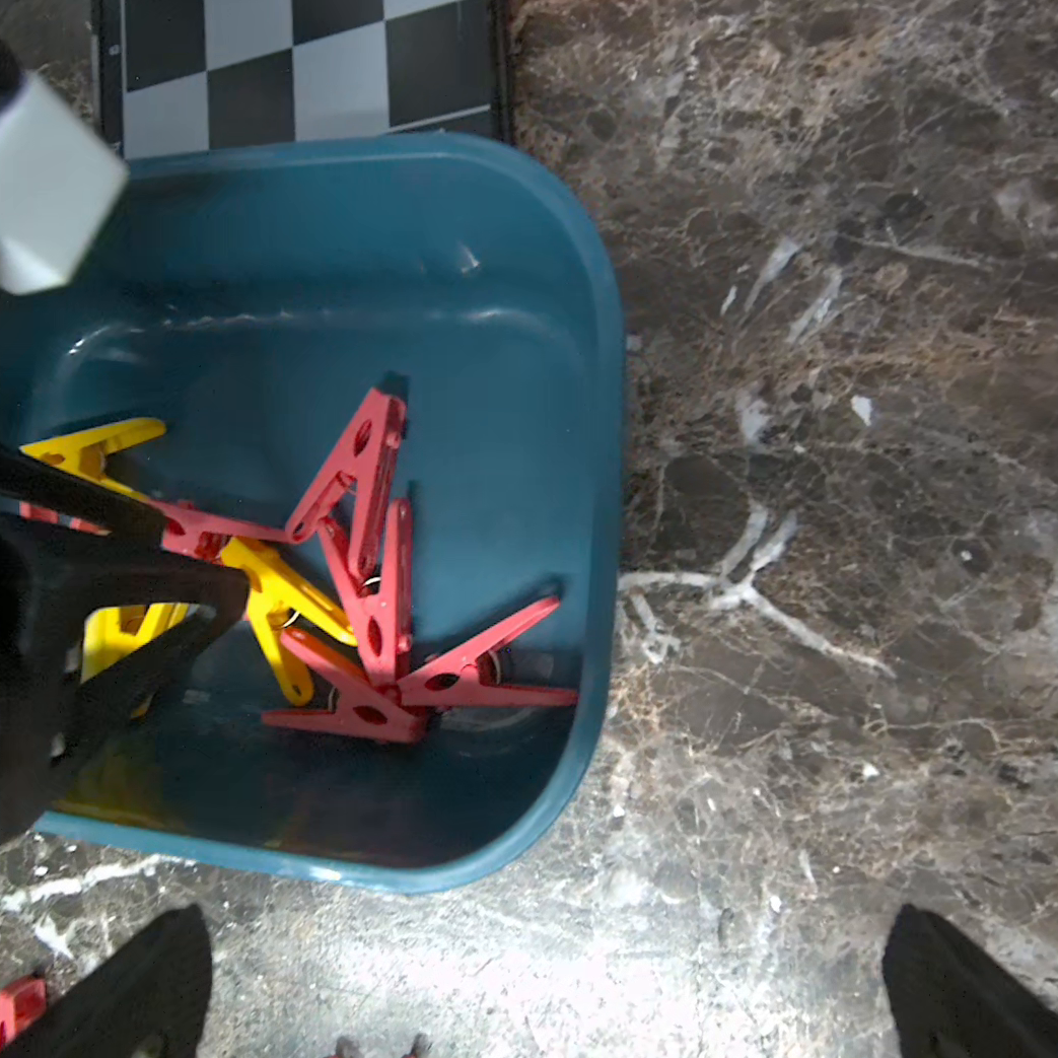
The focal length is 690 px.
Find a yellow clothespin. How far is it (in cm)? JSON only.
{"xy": [279, 588], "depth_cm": 22.5}
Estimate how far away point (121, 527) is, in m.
0.20
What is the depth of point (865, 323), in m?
0.20
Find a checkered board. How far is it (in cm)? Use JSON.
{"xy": [272, 30], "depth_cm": 21.7}
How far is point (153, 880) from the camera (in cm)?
24.8
